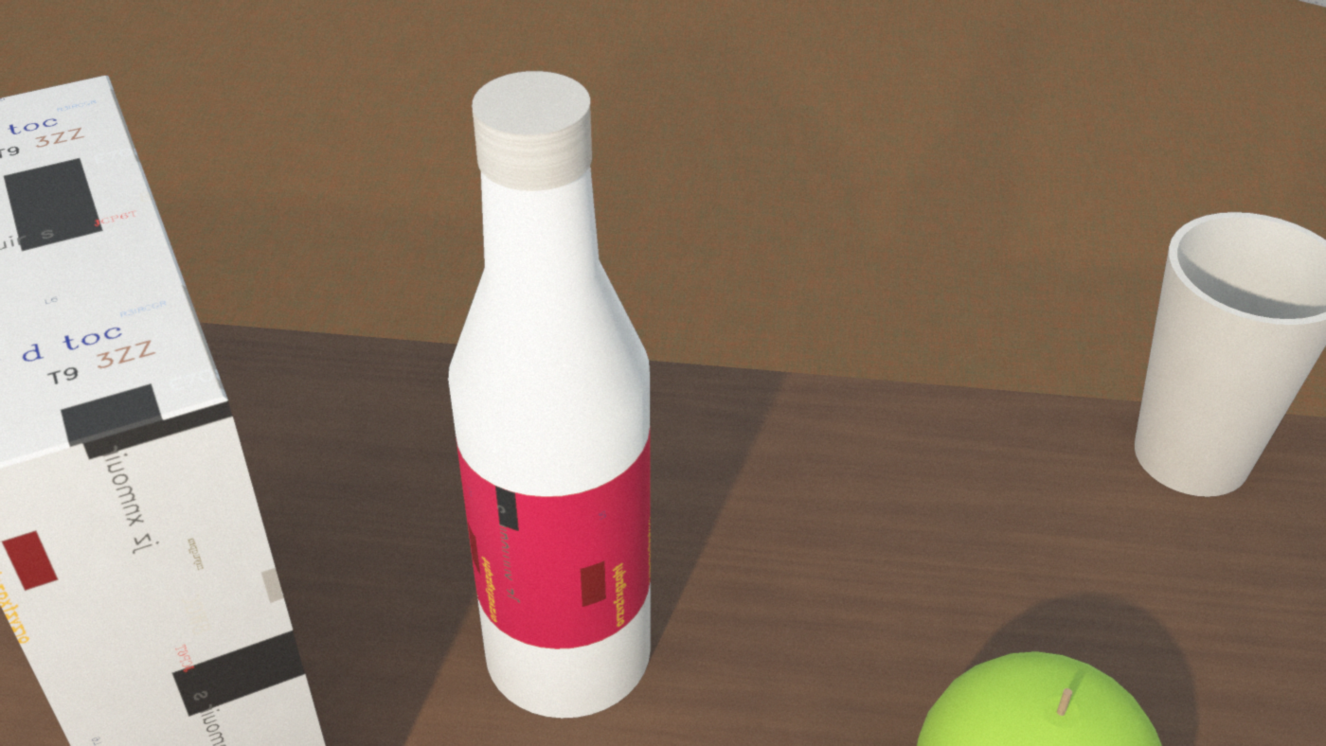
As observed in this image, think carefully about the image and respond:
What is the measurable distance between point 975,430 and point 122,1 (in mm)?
2279

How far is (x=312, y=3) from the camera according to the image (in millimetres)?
2494

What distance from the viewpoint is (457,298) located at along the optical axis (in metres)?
1.907

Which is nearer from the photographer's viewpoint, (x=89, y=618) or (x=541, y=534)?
(x=89, y=618)

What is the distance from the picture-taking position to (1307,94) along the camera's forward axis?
7.518 feet

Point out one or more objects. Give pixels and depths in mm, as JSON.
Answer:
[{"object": "bottle", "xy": [551, 417], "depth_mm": 403}]

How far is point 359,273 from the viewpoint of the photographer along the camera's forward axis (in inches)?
76.62

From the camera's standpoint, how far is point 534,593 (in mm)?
453

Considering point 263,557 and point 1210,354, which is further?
point 1210,354

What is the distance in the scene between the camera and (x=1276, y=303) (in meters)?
0.561

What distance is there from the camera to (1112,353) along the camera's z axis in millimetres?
1833

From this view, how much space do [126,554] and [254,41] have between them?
7.269ft

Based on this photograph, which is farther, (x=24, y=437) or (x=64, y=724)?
(x=64, y=724)

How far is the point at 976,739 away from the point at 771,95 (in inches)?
76.51

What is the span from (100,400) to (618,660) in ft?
0.719

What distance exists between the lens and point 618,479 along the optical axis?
429mm

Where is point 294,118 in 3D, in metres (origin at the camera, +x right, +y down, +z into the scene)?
(-0.575, -0.396, 2.225)

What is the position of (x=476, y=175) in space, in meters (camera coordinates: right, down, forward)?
(-0.276, -0.293, 2.116)
